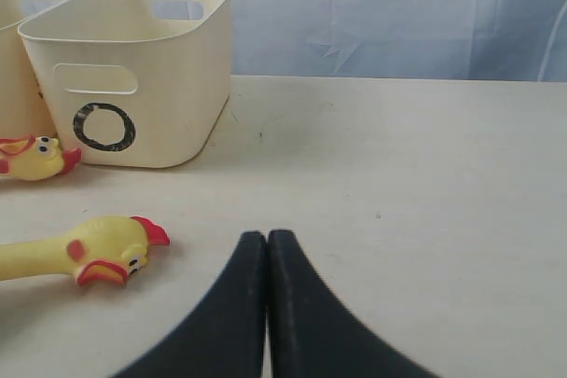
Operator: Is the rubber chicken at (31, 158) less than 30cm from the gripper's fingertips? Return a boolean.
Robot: False
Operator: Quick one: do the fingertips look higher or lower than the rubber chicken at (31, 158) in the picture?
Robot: Lower
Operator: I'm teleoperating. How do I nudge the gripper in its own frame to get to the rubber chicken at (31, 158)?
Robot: Left: 22.4cm, then down: 10.0cm, then forward: 31.5cm
